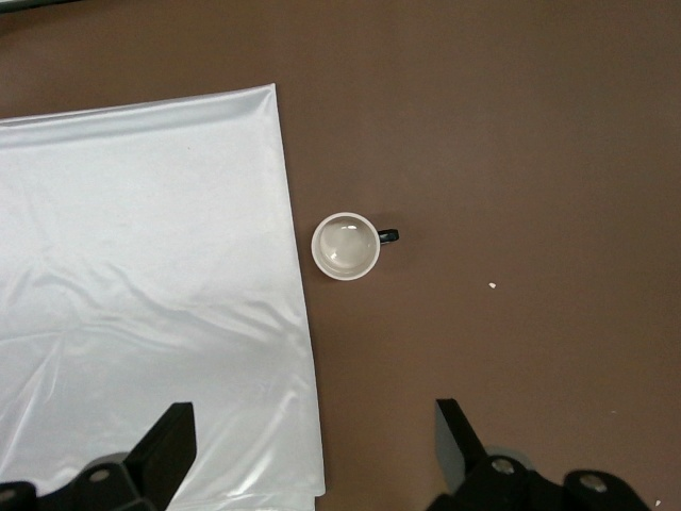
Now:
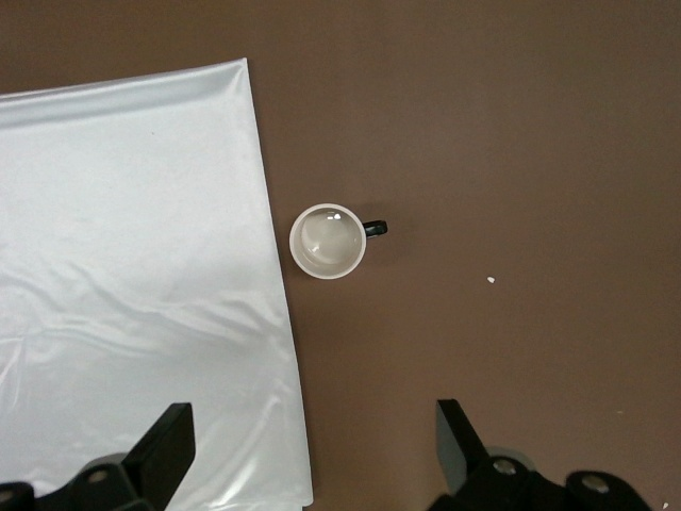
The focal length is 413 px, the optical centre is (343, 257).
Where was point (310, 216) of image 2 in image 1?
[329, 224]
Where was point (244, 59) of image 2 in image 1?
[272, 84]
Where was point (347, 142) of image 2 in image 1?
[363, 158]
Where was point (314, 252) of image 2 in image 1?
[331, 257]
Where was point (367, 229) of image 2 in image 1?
[381, 236]
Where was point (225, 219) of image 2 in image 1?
[250, 226]
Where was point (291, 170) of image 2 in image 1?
[311, 183]
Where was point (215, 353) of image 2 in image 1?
[238, 350]
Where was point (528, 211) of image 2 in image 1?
[527, 223]
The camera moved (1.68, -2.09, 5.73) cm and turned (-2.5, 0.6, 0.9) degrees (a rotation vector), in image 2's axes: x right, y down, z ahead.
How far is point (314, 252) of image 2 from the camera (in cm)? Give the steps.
In image 1: (331, 257)
Lens distortion: small
Corrected for the turn = (331, 257) rotated by (2.5, -0.6, -0.9) degrees = (327, 239)
Disparity in x = 327 - 314 = 13 px
Pixels from centre = 327 - 343 = -16 px
Depth = (focal length * move right - pixels from centre * move ahead) / disparity = (413 * 1.68 - (-16) * 5.73) / 13 = (693.84 - (-91.68)) / 13 = 785.52 / 13 = 60.4 cm
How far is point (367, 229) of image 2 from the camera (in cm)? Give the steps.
In image 1: (381, 236)
Lens distortion: small
Corrected for the turn = (381, 236) rotated by (2.5, -0.6, -0.9) degrees = (376, 217)
Disparity in y = 217 - 229 = -12 px
Pixels from centre = 217 - 257 = -40 px
Depth = (focal length * move down - pixels from centre * move ahead) / disparity = (413 * (-2.09) - (-40) * 5.73) / (-12) = (-863.17 - (-229.2)) / (-12) = -633.97 / (-12) = 52.8 cm
